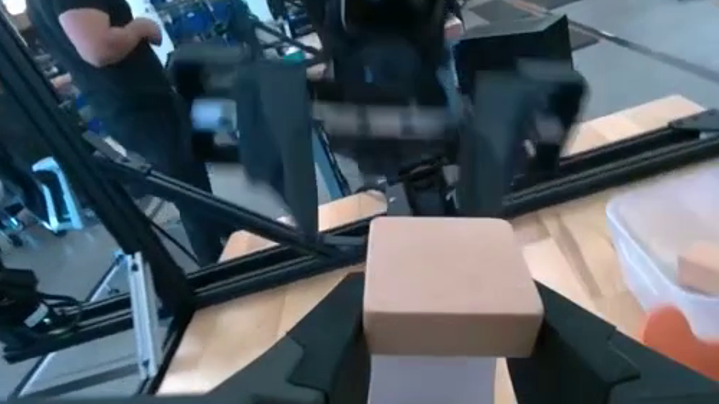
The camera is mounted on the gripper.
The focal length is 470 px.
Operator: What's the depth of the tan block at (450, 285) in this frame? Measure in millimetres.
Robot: 83 mm
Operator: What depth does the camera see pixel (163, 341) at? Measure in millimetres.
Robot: 592 mm
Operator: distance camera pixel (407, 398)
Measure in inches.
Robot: 3.6 in
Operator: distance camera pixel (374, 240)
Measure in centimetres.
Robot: 9.6 cm
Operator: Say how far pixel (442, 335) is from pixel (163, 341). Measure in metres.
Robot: 0.591 m
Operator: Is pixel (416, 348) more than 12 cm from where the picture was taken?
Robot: No
